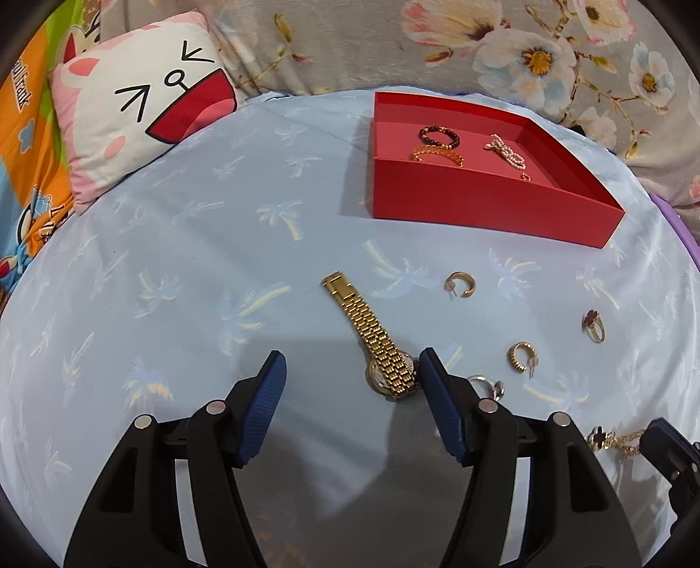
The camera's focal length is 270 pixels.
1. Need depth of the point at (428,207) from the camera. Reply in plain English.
Estimated at 18.1cm.
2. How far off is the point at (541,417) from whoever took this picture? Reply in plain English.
It's 9.9cm away.
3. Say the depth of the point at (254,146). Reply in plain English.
Close to 29.6cm.
